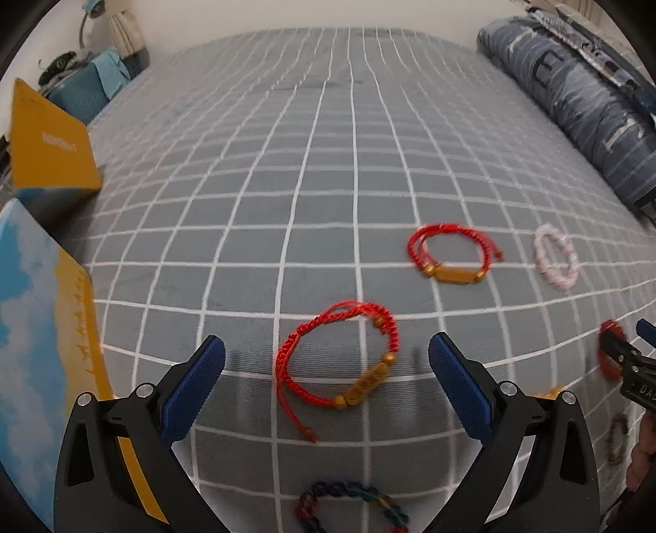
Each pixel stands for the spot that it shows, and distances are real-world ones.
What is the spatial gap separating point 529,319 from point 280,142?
11.58 inches

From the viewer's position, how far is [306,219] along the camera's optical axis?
18.9 centimetres

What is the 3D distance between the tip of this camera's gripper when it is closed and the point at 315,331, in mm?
13

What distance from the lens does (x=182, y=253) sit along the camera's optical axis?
173 mm

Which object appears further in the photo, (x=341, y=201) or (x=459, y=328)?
(x=341, y=201)

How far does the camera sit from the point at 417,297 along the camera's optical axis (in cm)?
15.1

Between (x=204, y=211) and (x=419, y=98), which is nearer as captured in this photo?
(x=204, y=211)

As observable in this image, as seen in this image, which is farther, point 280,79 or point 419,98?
point 280,79

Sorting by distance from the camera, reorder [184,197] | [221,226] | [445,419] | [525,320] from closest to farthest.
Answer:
[445,419]
[525,320]
[221,226]
[184,197]

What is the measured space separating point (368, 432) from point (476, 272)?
12.4 centimetres

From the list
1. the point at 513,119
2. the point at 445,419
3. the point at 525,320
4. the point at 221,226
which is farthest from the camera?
the point at 513,119

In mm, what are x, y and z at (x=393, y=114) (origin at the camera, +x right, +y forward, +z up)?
(96, 305, 224)

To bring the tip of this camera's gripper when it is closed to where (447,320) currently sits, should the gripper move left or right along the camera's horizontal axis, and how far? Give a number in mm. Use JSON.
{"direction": "right", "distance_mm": 76}

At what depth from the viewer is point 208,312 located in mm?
148

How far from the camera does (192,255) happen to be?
17.2 cm

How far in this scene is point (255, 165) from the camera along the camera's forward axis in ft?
0.760

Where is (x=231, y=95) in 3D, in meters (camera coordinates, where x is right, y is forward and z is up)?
(-0.184, 0.376, 0.336)

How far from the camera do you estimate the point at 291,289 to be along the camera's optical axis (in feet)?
0.514

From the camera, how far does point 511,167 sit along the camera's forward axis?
9.62 inches

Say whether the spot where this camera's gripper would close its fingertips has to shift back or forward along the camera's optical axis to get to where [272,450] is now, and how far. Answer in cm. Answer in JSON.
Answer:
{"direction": "back", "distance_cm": 2.2}

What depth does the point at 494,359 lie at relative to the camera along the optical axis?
128mm

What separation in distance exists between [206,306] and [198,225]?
77mm

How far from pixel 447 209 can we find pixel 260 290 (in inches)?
6.47

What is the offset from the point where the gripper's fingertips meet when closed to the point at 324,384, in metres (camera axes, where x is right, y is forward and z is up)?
(-0.001, -0.003, -0.028)

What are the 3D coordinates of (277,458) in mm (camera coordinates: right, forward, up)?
(-26, 106, -102)

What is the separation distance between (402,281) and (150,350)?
0.573 ft

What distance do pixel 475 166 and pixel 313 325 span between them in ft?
0.829
